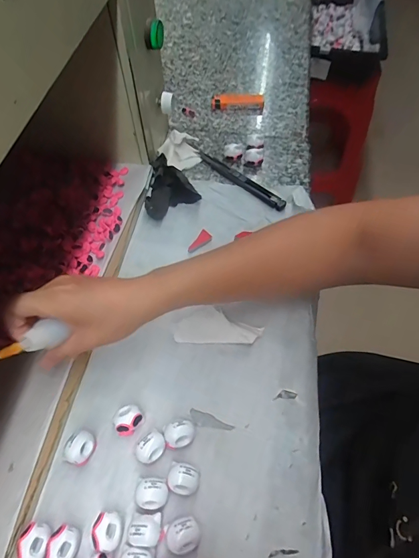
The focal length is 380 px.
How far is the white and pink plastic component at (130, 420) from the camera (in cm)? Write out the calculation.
Opposite edges: (128, 405), (128, 435)
Physical size across the view ≈ 2.7 cm
Apparent size = 435 − 405 = 30 px
Distance = focal length × physical size / apparent size = 380 × 2.7 / 30 = 34.2 cm
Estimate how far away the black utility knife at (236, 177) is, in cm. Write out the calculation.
Opposite edges: (199, 155), (284, 208)
Physical size across the view ≈ 12.8 cm
Apparent size = √((284 − 199)² + (208 − 155)²) = 100 px
Distance = focal length × physical size / apparent size = 380 × 12.8 / 100 = 48.6 cm
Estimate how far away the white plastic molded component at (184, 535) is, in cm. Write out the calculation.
Opposite edges: (182, 517), (182, 555)
Physical size across the view ≈ 2.9 cm
Apparent size = 555 − 517 = 38 px
Distance = focal length × physical size / apparent size = 380 × 2.9 / 38 = 29.0 cm
